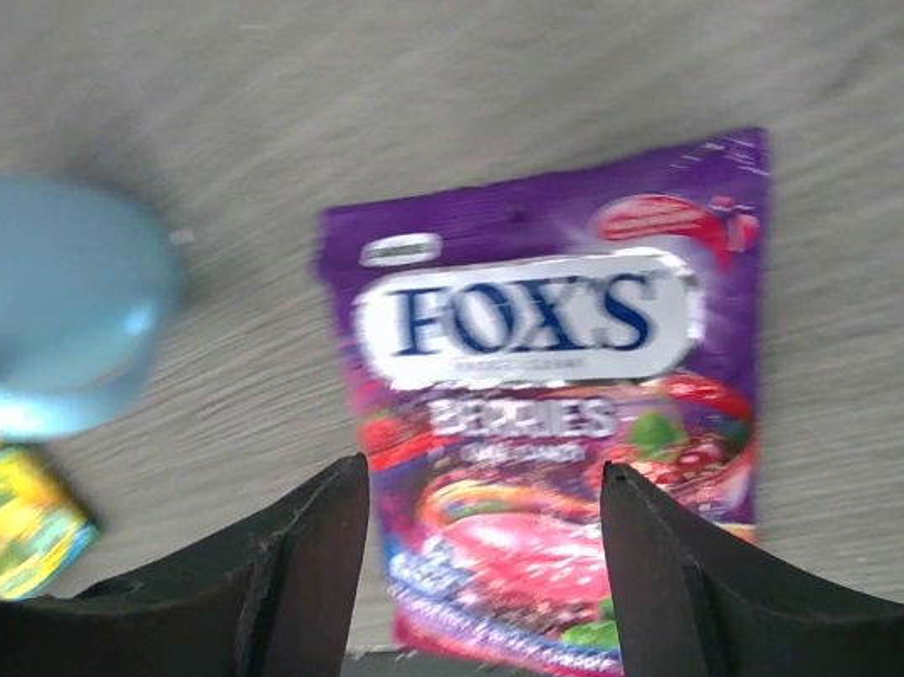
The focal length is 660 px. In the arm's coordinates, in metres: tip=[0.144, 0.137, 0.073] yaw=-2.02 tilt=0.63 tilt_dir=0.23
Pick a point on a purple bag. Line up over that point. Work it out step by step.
Purple bag: pixel (541, 328)
Going straight down, the gripper lands at: (542, 418)
Error right in the picture ≈ -0.002 m
Error up in the picture ≈ 0.025 m
Picture right, in the arm's axes = (cos(yaw), sin(yaw)) = (cos(-2.02), sin(-2.02)) = (-0.434, -0.901)
Picture up, in the arm's axes = (-sin(yaw), cos(yaw)) = (0.901, -0.434)
Move = error right · picture right + error up · picture up = -0.002 · (-0.434, -0.901) + 0.025 · (0.901, -0.434) = (0.023, -0.009) m
Goal = tip + move = (0.144, 0.137) + (0.023, -0.009) = (0.167, 0.128) m
Length of the move = √(0.023² + (-0.009)²) = 0.025 m
Lined up before moving (within 0.02 m)? 0.025 ≥ 0.02, so no
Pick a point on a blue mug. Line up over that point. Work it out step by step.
Blue mug: pixel (66, 269)
Going straight down, the gripper lands at: (542, 418)
Error right in the picture ≈ -0.153 m
Error up in the picture ≈ 0.032 m
Picture right, in the arm's axes = (cos(yaw), sin(yaw)) = (cos(-2.02), sin(-2.02)) = (-0.434, -0.901)
Picture up, in the arm's axes = (-sin(yaw), cos(yaw)) = (0.901, -0.434)
Move = error right · picture right + error up · picture up = -0.153 · (-0.434, -0.901) + 0.032 · (0.901, -0.434) = (0.095, 0.124) m
Goal = tip + move = (0.144, 0.137) + (0.095, 0.124) = (0.239, 0.261) m
Length of the move = √(0.095² + 0.124²) = 0.156 m
Lined up before moving (within 0.02 m)? 0.156 ≥ 0.02, so no
